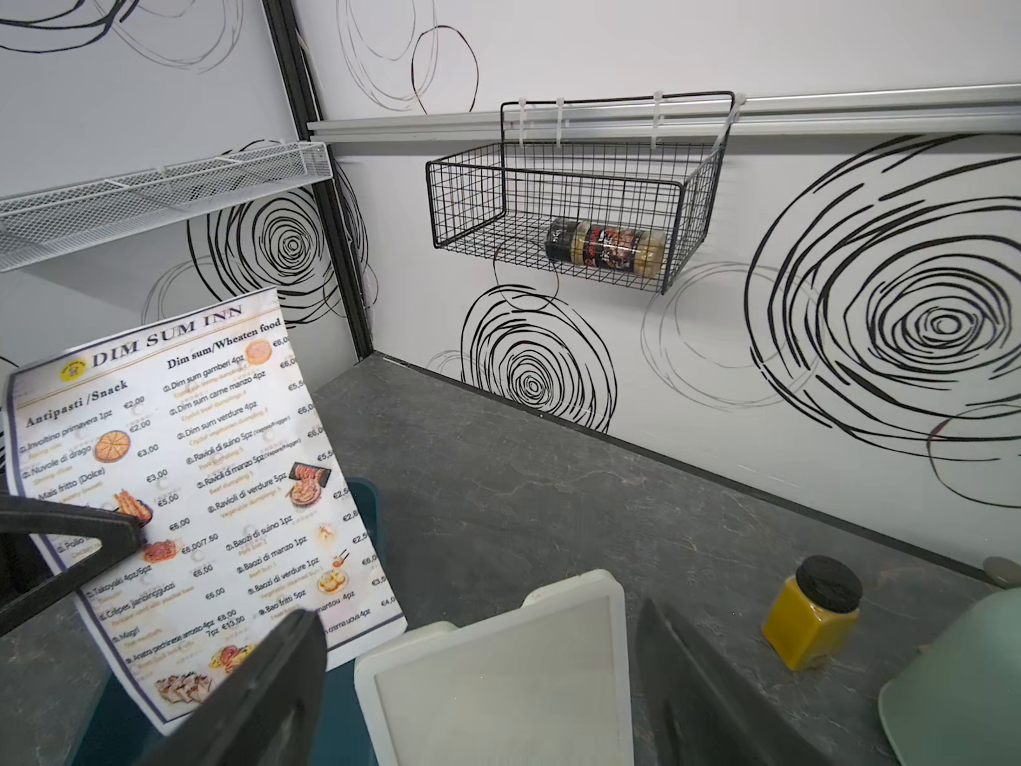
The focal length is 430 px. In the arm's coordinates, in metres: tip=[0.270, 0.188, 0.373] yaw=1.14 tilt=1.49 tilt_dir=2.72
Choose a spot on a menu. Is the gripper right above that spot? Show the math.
Menu: at (167, 426)
Going straight down, the gripper lands: below the image
Error right in the image ≈ -0.161 m
Error up in the image ≈ 0.115 m
Image right, in the arm's axes = (cos(yaw), sin(yaw)) = (cos(1.14), sin(1.14)) = (0.418, 0.909)
Image up, in the arm's axes = (-sin(yaw), cos(yaw)) = (-0.909, 0.418)
Move = error right × image right + error up × image up = -0.161 × (0.418, 0.909) + 0.115 × (-0.909, 0.418) = (-0.172, -0.098) m
Target = tip + move = (0.270, 0.188) + (-0.172, -0.098) = (0.098, 0.090) m
Length of the move = √((-0.172)² + (-0.098)²) = 0.198 m
Lined up (within 0.02 m)? 0.198 ≥ 0.02, so no
